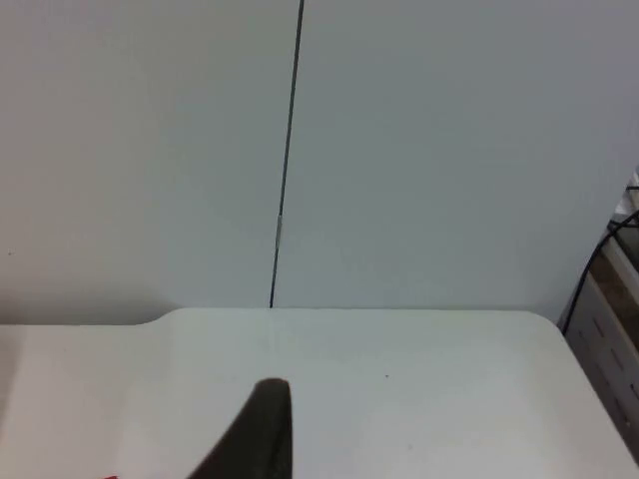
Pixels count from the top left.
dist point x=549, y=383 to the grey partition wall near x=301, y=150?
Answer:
404 millimeters.
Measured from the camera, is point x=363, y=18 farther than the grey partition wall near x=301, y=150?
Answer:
No.
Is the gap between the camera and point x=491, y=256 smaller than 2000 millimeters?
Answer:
Yes.
